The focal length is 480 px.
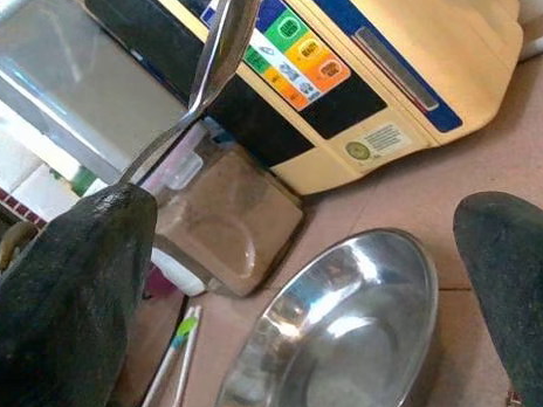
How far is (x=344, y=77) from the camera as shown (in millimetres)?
303

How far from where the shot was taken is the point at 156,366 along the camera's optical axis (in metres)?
0.513

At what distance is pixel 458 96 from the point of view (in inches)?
10.91

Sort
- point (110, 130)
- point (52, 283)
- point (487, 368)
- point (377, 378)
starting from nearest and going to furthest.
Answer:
point (52, 283) → point (487, 368) → point (377, 378) → point (110, 130)

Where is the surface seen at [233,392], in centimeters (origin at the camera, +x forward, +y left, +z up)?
(30.4, 2.4, -12.1)

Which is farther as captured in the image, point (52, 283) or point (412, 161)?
point (412, 161)

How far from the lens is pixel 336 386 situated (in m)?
0.269

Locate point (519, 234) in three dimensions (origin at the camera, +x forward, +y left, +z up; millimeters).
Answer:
(77, -41, -5)

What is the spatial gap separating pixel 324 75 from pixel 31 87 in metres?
0.260

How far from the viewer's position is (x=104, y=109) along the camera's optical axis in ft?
1.361

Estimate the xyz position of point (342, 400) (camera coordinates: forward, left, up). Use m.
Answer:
(0.257, -0.038, -0.107)

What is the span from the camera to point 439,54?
270 millimetres

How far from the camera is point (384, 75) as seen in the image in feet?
0.940

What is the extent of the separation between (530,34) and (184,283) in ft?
1.447

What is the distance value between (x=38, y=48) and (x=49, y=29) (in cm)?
2.1

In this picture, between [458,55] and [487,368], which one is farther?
[458,55]

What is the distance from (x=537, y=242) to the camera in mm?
73

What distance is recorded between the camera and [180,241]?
16.26 inches

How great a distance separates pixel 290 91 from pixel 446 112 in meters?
0.113

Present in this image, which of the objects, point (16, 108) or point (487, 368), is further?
point (16, 108)

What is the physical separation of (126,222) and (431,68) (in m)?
0.239

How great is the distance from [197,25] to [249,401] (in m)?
0.263

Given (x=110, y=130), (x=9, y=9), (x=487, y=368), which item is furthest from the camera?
(x=110, y=130)
